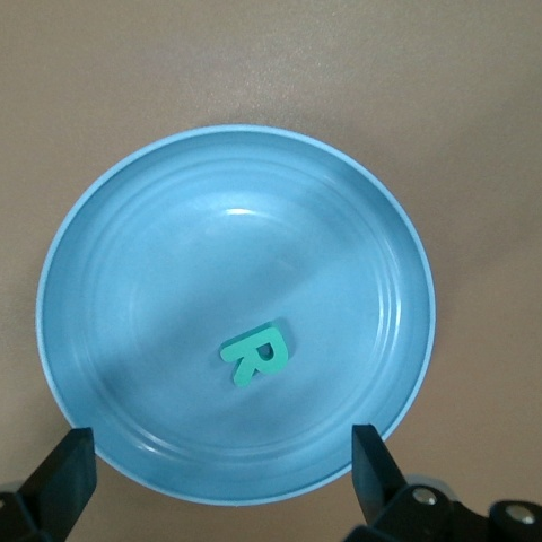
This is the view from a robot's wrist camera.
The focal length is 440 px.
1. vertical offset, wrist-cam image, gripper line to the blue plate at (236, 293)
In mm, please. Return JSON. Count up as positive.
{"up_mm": 40}
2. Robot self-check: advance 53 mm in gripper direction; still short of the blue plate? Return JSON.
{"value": true}
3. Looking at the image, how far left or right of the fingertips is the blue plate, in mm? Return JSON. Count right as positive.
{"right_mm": 3}
